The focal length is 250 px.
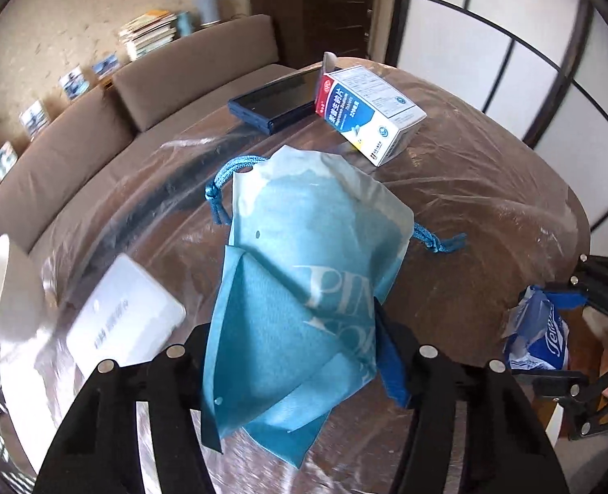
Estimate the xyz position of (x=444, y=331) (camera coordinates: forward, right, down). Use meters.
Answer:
(0.132, 0.087, 0.053)

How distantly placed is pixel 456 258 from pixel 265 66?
1561 millimetres

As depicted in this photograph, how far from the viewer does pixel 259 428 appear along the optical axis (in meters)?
0.07

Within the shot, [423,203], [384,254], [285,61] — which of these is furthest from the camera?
[285,61]

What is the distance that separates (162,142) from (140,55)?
0.56 m

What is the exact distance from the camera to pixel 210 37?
0.86m

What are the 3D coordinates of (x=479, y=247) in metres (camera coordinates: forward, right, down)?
(0.159, 0.134, 0.001)

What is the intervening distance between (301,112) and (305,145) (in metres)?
0.04

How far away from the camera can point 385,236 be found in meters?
0.10

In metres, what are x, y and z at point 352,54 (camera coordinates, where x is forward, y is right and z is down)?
(1.419, 0.361, -1.401)

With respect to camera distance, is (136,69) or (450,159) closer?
(450,159)

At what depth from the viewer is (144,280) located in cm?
12.5

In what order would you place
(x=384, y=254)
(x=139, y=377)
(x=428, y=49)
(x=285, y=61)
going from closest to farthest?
(x=139, y=377)
(x=384, y=254)
(x=428, y=49)
(x=285, y=61)

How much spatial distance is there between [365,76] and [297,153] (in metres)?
0.15

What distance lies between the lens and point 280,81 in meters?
0.24

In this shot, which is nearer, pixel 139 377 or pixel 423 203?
pixel 139 377

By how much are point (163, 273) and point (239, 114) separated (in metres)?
0.17

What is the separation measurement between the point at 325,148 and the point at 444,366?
18.5 cm

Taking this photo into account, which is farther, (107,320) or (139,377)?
(107,320)

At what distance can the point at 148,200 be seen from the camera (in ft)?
0.59

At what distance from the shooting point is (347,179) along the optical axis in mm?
96

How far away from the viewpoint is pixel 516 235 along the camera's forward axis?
16.3 centimetres

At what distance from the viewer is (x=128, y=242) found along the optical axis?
161 millimetres
